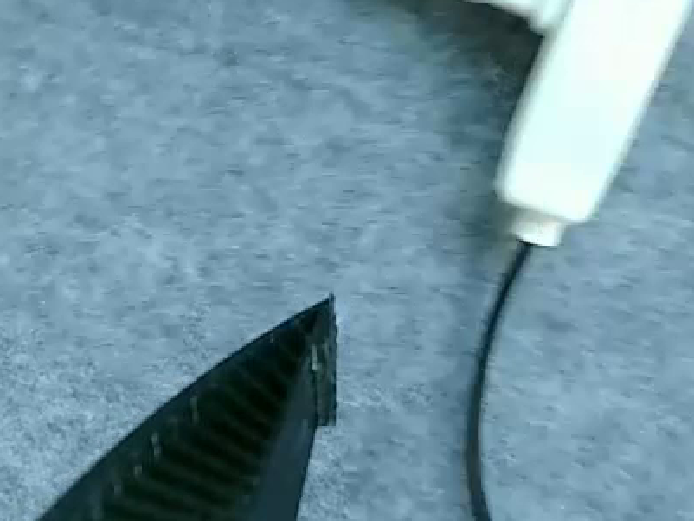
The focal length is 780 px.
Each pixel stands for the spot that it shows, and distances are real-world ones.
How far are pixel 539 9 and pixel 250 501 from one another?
0.102m

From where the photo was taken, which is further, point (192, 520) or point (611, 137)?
point (611, 137)

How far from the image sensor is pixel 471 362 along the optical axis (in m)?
0.188

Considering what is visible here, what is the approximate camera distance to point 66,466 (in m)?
0.214

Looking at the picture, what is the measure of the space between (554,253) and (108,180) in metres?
0.108

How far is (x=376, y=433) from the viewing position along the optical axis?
19.7 centimetres

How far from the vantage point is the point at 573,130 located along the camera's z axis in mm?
144

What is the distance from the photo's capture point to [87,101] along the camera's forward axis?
18.8 centimetres

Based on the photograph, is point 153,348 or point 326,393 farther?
point 153,348

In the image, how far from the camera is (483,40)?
0.169 m

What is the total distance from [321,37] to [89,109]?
0.059 m

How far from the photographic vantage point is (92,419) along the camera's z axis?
20.9cm

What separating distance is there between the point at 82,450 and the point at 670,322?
15.2 cm

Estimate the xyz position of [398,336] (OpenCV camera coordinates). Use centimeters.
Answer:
(1.3, 1.8, 19.0)

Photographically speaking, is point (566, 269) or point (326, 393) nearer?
point (326, 393)

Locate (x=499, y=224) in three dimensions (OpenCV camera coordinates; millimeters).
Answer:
(35, -8, 179)

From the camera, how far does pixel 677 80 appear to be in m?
0.165

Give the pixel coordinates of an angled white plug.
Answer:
[591,80]
